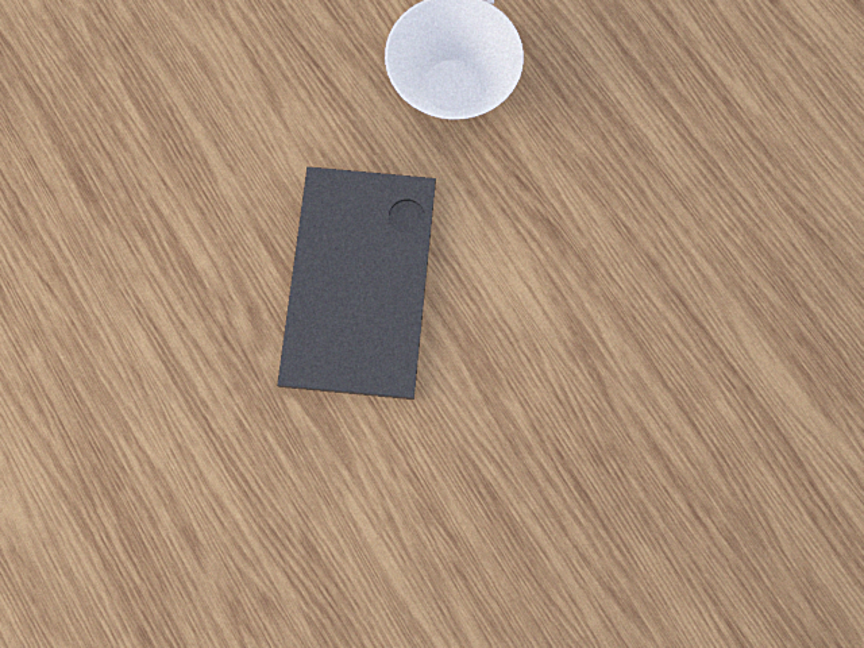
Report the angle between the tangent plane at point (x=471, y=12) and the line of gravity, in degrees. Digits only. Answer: 29
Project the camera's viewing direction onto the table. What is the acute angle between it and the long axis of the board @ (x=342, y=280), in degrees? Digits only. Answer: 3
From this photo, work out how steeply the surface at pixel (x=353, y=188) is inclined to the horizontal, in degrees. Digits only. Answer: 0
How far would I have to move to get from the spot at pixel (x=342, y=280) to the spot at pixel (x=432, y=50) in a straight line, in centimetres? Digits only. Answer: 18.7
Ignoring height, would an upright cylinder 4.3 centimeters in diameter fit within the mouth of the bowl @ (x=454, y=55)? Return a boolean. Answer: true
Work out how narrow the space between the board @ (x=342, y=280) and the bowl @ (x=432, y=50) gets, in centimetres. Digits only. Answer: 4.3
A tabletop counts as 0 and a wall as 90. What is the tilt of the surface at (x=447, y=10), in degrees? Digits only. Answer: 61
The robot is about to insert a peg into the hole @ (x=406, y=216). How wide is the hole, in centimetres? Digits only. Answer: 2.6
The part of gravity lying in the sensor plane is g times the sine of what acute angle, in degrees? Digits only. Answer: 14
